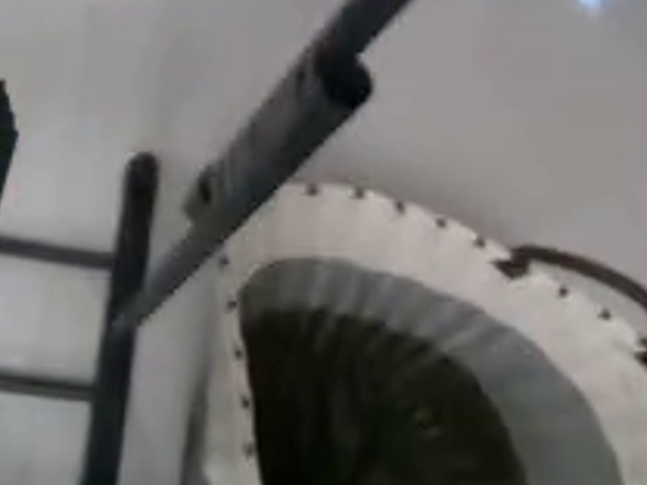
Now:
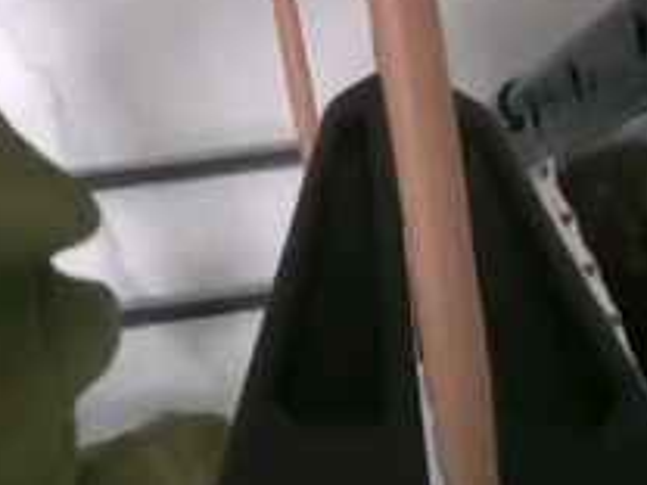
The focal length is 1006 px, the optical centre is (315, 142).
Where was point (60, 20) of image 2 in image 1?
out of view
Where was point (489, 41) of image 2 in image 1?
hidden
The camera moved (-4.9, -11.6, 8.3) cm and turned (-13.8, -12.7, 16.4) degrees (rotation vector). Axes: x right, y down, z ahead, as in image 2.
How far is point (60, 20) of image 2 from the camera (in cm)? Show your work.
In image 1: out of view, so can't triangulate
Estimated depth: about 110.8 cm
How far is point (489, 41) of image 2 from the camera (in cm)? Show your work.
In image 1: hidden, so can't triangulate
Estimated depth: about 111.5 cm
